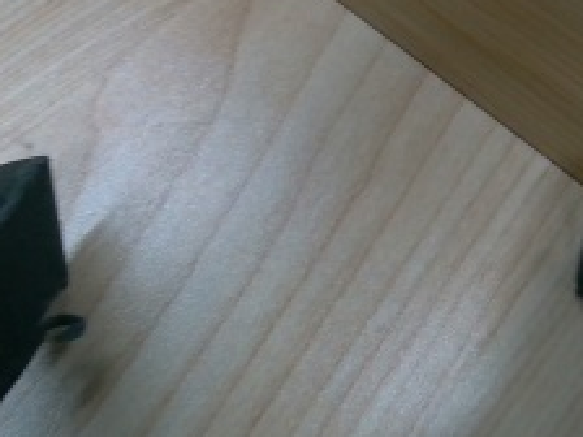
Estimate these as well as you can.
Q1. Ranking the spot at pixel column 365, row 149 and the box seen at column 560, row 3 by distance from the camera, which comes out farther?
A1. spot at pixel column 365, row 149

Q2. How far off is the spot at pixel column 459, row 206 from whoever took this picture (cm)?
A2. 10.3

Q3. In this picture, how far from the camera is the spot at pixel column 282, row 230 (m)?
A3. 0.100

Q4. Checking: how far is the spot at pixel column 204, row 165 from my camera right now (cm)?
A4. 10.4

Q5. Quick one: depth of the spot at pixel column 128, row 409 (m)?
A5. 0.089

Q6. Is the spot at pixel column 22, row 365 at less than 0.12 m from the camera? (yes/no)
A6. yes

